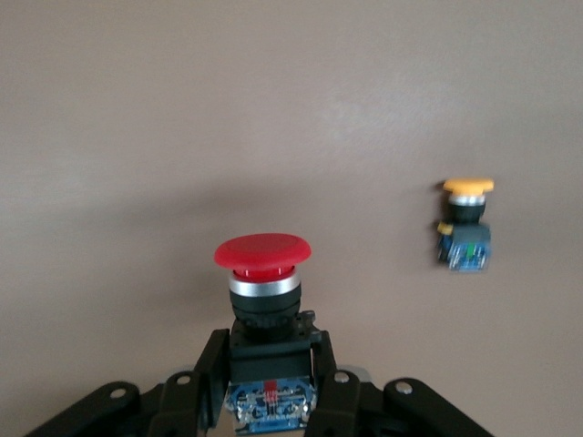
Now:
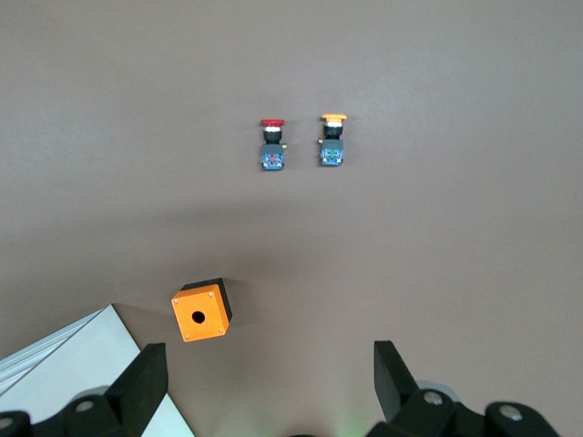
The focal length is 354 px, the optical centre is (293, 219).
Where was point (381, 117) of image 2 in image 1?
[541, 177]
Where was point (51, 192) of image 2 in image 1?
out of view
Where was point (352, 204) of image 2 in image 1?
[493, 325]
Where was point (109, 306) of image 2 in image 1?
out of view
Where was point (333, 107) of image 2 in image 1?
[458, 167]
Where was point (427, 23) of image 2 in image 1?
out of view
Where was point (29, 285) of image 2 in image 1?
out of view
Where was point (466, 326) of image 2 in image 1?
out of view
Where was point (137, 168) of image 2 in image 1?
[116, 297]
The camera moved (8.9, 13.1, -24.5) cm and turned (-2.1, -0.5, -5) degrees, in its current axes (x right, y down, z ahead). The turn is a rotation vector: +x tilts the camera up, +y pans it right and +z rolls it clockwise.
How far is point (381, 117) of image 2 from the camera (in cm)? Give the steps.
Match in image 1: (541, 177)
Lens distortion: small
Without the rotation = (541, 177) rotated by (2.1, 0.5, 5) degrees = (550, 186)
Disparity in x = 550 - 381 = 169 px
Pixels from centre = 550 - 293 = 257 px
Depth = (focal length * move right - pixels from centre * move ahead) / disparity = (354 * 8.9 - 257 * (-24.5)) / 169 = (3150.6 - (-6296.5)) / 169 = 9447.1 / 169 = 55.9 cm
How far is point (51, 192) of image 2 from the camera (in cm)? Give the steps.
Match in image 1: out of view, so can't triangulate
Depth by eye ≈ 59.2 cm
